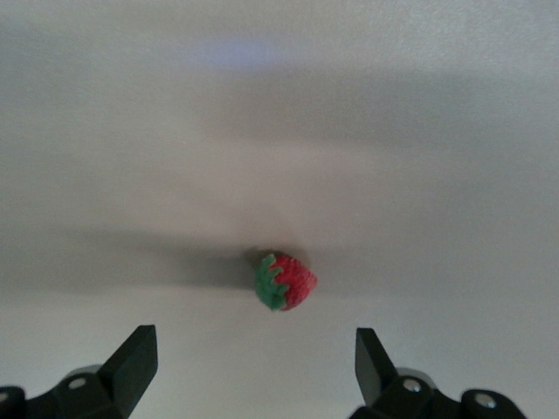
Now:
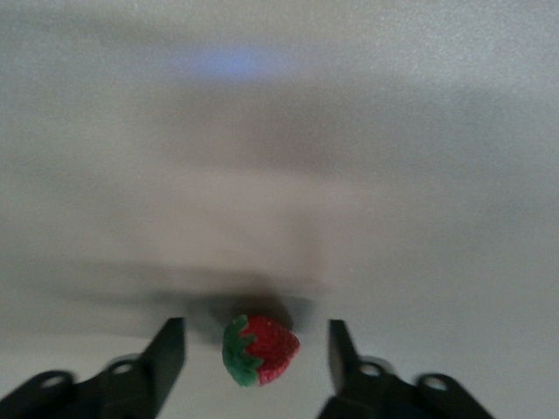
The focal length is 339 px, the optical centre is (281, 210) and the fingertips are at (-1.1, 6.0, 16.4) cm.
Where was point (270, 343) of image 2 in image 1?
[294, 275]
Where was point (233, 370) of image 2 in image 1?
[264, 296]
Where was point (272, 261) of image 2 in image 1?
[292, 213]
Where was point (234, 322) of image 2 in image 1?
[263, 260]
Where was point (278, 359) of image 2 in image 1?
[301, 286]
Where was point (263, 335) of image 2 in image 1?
[288, 269]
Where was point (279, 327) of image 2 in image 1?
[301, 264]
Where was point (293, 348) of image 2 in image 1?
[313, 281]
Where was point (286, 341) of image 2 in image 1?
[306, 275]
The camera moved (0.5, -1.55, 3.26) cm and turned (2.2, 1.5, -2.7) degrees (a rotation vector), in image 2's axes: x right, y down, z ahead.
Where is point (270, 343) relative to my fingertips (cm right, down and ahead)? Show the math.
Same point in image 1: (294, 275)
Lens distortion: small
Without the rotation = (294, 275) rotated by (-2.2, -1.5, 2.7) degrees = (282, 289)
Shift in y = 289 - 343 = -54 px
Pixels from centre = 289 - 210 = 79 px
Depth = (focal length * move down - pixels from centre * move ahead) / shift = (339 * (-1.55) - 79 * 3.26) / (-54) = (-525.45 - 257.54) / (-54) = -782.99 / (-54) = 14.5 cm
Right of the camera = (x - centre x) * depth / focal length = (270 - 281) * 14.5 / 339 = -0.5 cm
Down from the camera = (y - centre y) * depth / focal length = (343 - 210) * 14.5 / 339 = 5.7 cm
Offset = (right, down, depth) - fingertips = (-0.5, 5.7, 14.5) - (-1.1, 6.0, 16.4) = (0.6, -0.3, -1.9) cm
Between the fingers? yes
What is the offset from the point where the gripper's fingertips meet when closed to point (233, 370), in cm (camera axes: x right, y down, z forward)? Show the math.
Same point in image 1: (264, 296)
Lens distortion: small
Without the rotation = (264, 296) rotated by (-2.2, -1.5, 2.7) degrees = (250, 309)
Shift in y = 309 - 370 = -61 px
Pixels from centre = 309 - 210 = 99 px
Depth = (focal length * move down - pixels from centre * move ahead) / shift = (339 * (-1.55) - 99 * 3.26) / (-61) = (-525.45 - 322.74) / (-61) = -848.19 / (-61) = 13.9 cm
Right of the camera = (x - centre x) * depth / focal length = (233 - 281) * 13.9 / 339 = -2.0 cm
Down from the camera = (y - centre y) * depth / focal length = (370 - 210) * 13.9 / 339 = 6.6 cm
Offset = (right, down, depth) - fingertips = (-2.0, 6.6, 13.9) - (-1.1, 6.0, 16.4) = (-0.9, 0.6, -2.5) cm
Between the fingers? maybe
